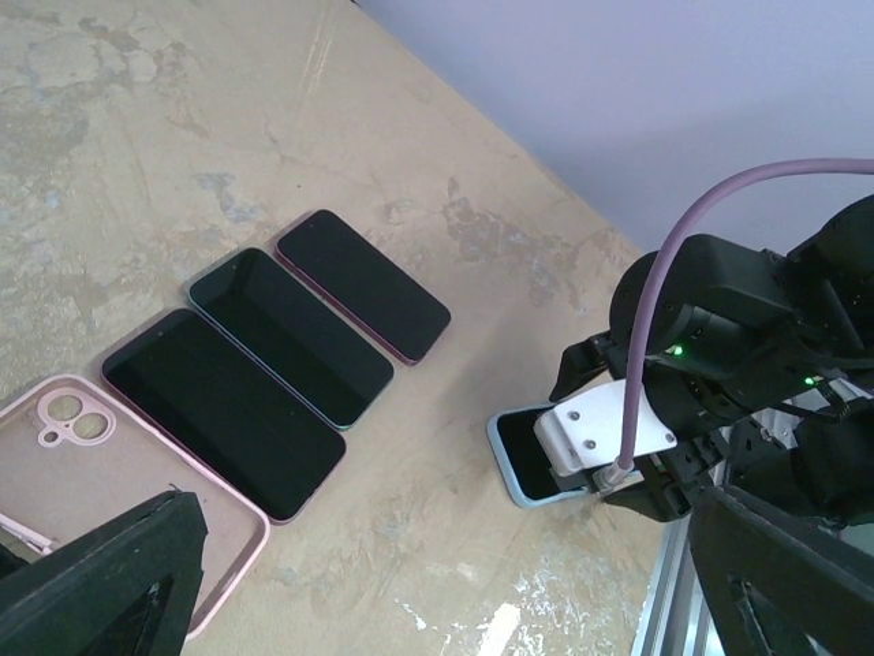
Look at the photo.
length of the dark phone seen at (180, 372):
14.4 centimeters
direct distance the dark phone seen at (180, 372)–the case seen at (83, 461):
7.0 centimeters
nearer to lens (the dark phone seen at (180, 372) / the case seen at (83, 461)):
the case
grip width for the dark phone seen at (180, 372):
6.7 centimeters
